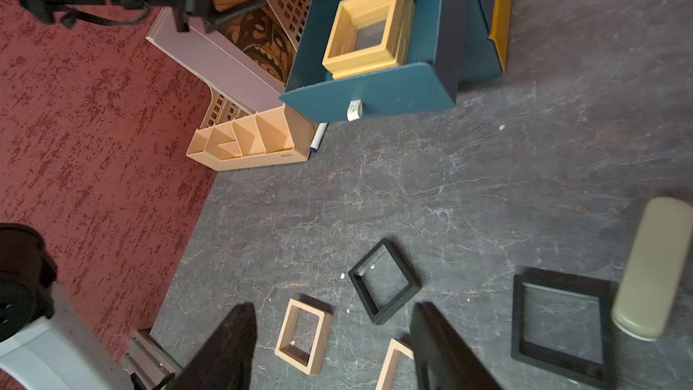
[request] Let me know the depth of the slim beige bar at pixel [661, 246]. [metres]
[reply] 0.231 m
[request] left or right of the jaws: the slim beige bar at pixel [661, 246]
[reply] right
